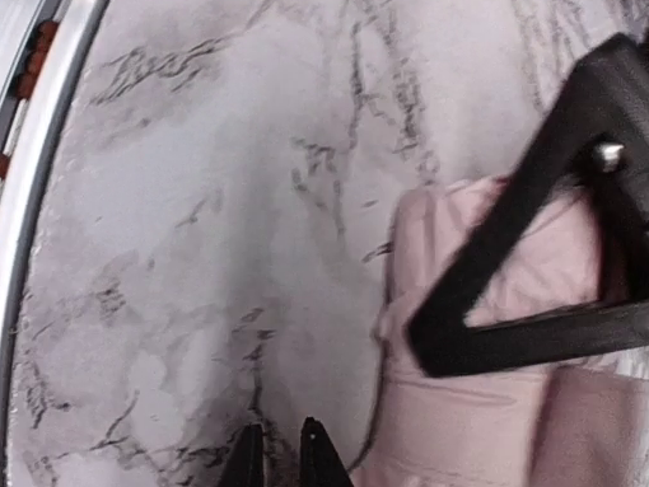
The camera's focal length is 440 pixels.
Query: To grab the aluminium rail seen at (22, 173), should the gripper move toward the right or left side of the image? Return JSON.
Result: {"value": "left"}
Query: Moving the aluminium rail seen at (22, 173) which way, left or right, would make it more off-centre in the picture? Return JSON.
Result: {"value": "left"}
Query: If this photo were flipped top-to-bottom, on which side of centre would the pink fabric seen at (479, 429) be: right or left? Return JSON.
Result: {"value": "right"}
